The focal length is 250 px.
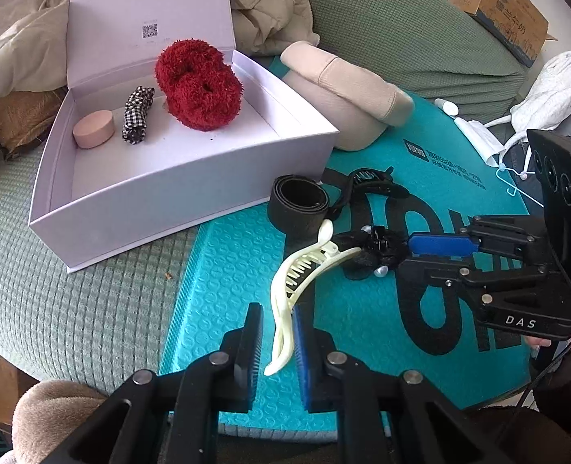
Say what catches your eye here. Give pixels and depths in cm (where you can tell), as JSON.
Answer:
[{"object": "checked scrunchie", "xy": [136, 114], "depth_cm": 20.2}, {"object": "cardboard carton", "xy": [504, 16]}, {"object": "pink round case", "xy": [93, 129], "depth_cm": 18.5}, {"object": "rolled black band", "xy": [297, 207]}, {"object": "open white box", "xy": [183, 182], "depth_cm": 14.1}, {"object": "teal mat", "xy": [220, 272], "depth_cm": 16.0}]

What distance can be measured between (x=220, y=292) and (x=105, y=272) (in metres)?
0.09

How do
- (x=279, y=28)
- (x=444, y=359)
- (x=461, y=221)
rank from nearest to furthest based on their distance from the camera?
(x=444, y=359)
(x=461, y=221)
(x=279, y=28)

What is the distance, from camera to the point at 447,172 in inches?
12.59

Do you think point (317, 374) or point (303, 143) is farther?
point (303, 143)

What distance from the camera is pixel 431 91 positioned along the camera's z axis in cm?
55.6

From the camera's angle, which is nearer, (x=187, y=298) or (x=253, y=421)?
(x=253, y=421)

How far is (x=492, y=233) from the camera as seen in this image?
14.3 centimetres

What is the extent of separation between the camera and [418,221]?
0.785 ft

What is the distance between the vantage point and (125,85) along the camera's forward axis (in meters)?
0.23

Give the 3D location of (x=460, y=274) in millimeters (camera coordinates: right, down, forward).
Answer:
(109, 25, 125)

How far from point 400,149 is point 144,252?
33.0cm

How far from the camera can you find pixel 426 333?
16.9cm

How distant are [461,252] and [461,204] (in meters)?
0.17

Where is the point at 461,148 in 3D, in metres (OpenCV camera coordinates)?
(0.366, -0.178, 0.405)

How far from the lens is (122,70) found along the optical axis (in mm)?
207

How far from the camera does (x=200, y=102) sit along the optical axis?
19.7 centimetres

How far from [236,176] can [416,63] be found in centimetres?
66.4
